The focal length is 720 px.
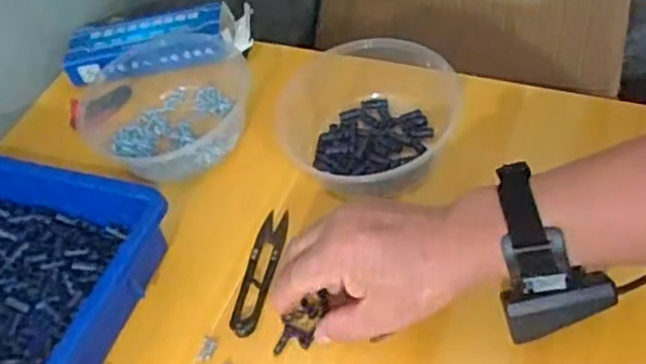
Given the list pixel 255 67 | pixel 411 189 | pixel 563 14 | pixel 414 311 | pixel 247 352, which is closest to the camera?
pixel 414 311

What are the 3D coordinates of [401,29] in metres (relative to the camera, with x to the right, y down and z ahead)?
(0.120, -0.230, 1.072)

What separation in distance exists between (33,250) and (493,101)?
381 mm

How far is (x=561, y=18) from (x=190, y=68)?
1.858 ft

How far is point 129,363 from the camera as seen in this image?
531 mm

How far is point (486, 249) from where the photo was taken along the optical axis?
43.8 cm

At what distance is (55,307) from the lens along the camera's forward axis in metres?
0.551

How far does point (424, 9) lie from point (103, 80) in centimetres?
51.9

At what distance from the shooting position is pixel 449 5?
1.019m

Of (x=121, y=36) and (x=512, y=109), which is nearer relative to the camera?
(x=512, y=109)

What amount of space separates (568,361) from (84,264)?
1.161 feet

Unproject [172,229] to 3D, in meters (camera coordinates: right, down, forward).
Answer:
(-0.119, 0.036, 0.594)

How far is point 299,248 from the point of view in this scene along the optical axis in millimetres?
481

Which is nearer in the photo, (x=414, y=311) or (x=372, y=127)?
(x=414, y=311)

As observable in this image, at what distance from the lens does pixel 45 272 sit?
0.568 m

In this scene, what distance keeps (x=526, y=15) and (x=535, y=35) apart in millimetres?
34

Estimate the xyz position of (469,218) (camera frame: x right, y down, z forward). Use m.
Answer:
(0.091, 0.022, 0.448)

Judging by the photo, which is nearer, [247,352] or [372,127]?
[247,352]

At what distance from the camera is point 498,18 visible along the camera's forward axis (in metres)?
1.015

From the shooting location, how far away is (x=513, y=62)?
105.6 cm

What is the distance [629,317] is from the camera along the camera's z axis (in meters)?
0.491

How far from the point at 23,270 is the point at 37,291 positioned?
0.024 m

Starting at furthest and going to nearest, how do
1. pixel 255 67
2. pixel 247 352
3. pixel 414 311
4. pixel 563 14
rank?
1. pixel 563 14
2. pixel 255 67
3. pixel 247 352
4. pixel 414 311
